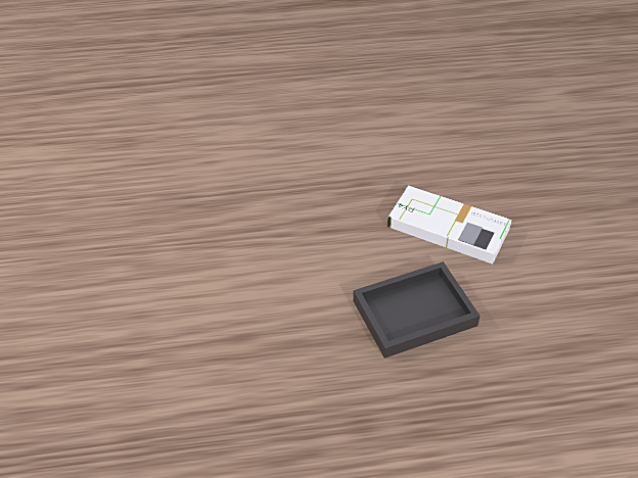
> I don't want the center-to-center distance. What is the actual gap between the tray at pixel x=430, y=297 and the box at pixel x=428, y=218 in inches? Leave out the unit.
1.1
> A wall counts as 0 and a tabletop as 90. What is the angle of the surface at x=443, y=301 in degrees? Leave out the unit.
90
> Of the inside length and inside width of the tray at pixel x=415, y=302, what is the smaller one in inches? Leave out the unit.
2.1
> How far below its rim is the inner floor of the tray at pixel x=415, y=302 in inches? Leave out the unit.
0.4
